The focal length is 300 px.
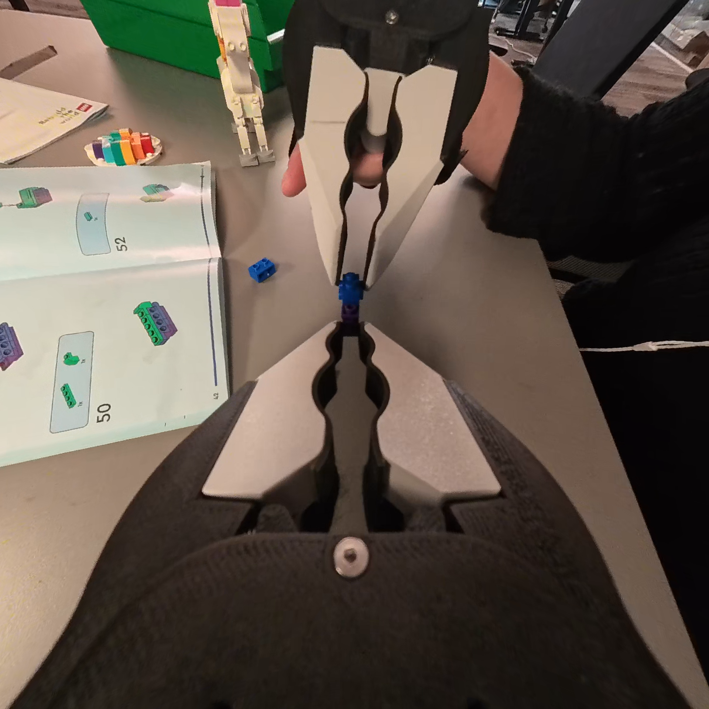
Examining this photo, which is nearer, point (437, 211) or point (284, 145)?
point (437, 211)

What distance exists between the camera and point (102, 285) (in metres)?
0.189

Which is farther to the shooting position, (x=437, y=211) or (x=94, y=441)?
(x=437, y=211)

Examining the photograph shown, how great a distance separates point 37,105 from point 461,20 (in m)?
0.440

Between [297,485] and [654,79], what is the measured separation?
5.109 meters

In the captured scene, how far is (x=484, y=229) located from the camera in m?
0.268

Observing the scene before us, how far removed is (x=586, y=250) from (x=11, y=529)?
0.422 metres

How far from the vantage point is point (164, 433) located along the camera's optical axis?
156mm

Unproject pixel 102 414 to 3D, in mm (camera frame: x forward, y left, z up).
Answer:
(155, 131, -31)

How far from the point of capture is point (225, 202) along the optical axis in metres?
0.261

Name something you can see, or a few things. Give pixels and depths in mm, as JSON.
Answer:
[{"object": "loose blue brick", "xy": [262, 269], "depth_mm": 211}, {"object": "open instruction booklet", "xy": [115, 306], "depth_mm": 181}, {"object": "grey tabletop", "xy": [441, 306], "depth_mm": 217}]

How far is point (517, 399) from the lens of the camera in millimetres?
183

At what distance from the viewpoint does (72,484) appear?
5.54 inches

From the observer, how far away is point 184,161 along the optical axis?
288 millimetres

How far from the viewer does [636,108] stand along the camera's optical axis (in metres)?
2.596

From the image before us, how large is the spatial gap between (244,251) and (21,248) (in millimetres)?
137

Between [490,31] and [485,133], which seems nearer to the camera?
[485,133]

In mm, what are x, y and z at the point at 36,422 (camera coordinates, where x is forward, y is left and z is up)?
(150, 160, -34)
